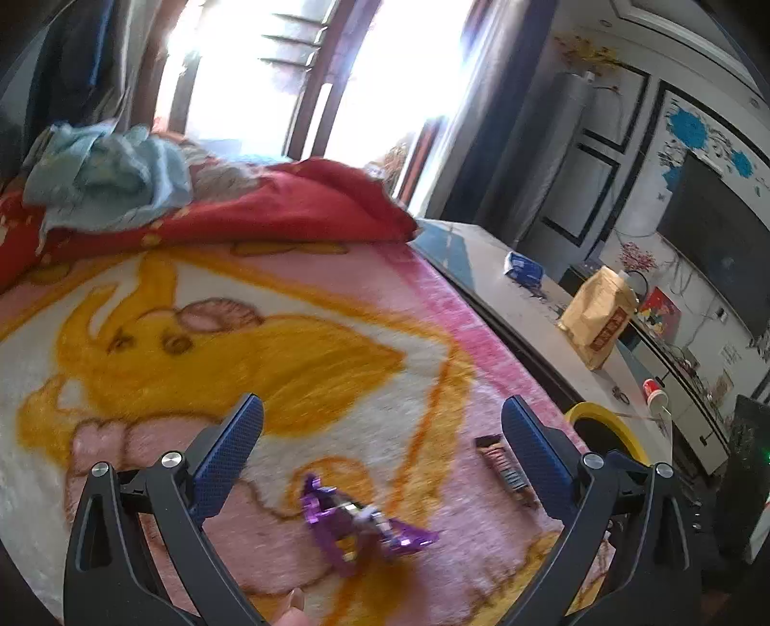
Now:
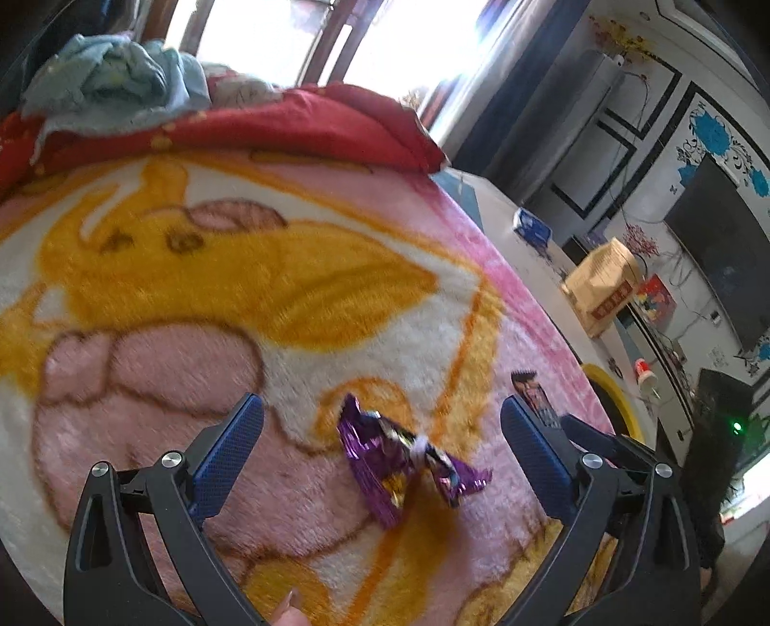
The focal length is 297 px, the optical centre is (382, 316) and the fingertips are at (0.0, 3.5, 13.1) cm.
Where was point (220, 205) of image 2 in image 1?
[206, 305]
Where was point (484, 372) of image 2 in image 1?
[448, 442]
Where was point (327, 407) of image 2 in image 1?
[295, 482]
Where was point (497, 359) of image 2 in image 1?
[463, 426]
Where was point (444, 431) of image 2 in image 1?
[403, 498]
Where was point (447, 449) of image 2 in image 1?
[405, 514]
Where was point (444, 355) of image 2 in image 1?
[406, 430]
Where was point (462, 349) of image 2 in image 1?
[425, 422]
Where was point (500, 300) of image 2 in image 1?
[471, 365]
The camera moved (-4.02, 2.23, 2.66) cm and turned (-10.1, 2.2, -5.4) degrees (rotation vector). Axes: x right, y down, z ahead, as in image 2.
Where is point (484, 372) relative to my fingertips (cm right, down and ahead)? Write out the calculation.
Match in image 1: (448, 442)
Lens distortion: small
Corrected for the turn = (448, 442) rotated by (10.1, -2.2, 5.4) degrees = (424, 388)
Disparity in x = 424 - 484 = -60 px
Pixels from centre = 424 - 382 = 42 px
Depth = (focal length × move right - pixels from centre × move ahead) / disparity = (297 × (-4.02) - 42 × 2.66) / (-60) = (-1193.94 - 111.72) / (-60) = -1305.66 / (-60) = 21.8 cm
Right of the camera ≈ 7.9 cm
Down from the camera ≈ 4.3 cm
Offset = (right, down, depth) - fingertips = (7.9, 4.3, 21.8) - (0.0, 3.5, 13.1) = (7.9, 0.8, 8.7) cm
Between the fingers? no
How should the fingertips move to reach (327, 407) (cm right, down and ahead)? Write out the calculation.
Match in image 1: (295, 482)
Lens distortion: too large to triangulate
Depth ≈ 14.4 cm
Right of the camera ≈ -2.8 cm
Down from the camera ≈ 4.6 cm
Offset = (right, down, depth) - fingertips = (-2.8, 4.6, 14.4) - (0.0, 3.5, 13.1) = (-2.8, 1.1, 1.3) cm
Between the fingers? maybe
